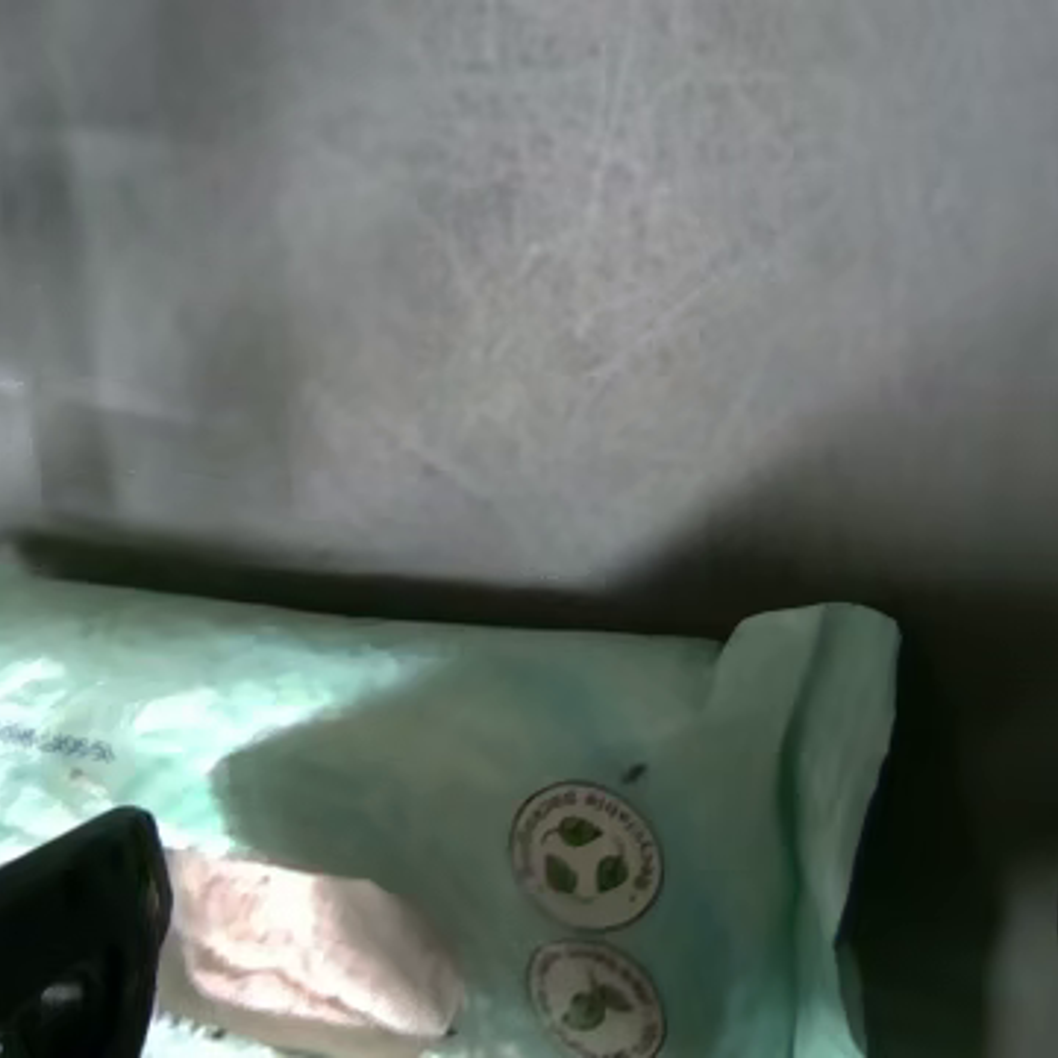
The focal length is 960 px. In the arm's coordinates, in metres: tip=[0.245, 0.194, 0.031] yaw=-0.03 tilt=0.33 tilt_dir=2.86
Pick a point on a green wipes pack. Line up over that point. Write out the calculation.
Green wipes pack: at (509, 827)
Going straight down, the gripper lands at: (601, 867)
Offset right in the image: about -0.007 m
Offset up in the image: about 0.008 m
Image right, in the arm's axes = (cos(yaw), sin(yaw)) = (cos(-0.03), sin(-0.03)) = (1.000, -0.030)
Image up, in the arm's axes = (-sin(yaw), cos(yaw)) = (0.030, 1.000)
Move = offset right * image right + offset up * image up = -0.007 * (1.000, -0.030) + 0.008 * (0.030, 1.000) = (-0.007, 0.008) m
Goal = tip + move = (0.245, 0.194) + (-0.007, 0.008) = (0.238, 0.202) m
Distance to move = sqrt((-0.007)^2 + 0.008^2) = 0.011 m
Lined up to begin with (within 0.02 m)? 0.011 < 0.02, so yes
